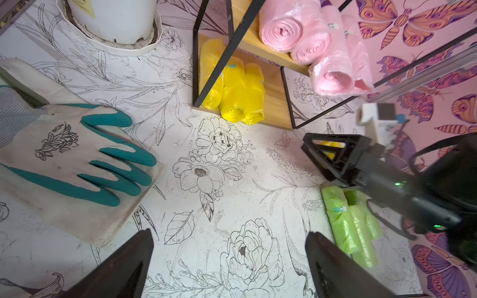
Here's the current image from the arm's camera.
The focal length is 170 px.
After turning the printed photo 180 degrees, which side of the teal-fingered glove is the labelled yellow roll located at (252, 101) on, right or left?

left

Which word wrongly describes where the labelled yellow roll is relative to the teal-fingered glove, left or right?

left

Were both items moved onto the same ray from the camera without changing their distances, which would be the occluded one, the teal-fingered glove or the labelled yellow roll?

the labelled yellow roll

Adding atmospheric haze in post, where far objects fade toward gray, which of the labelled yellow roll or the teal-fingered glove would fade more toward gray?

the labelled yellow roll

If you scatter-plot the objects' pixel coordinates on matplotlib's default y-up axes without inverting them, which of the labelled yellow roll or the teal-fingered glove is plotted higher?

the teal-fingered glove

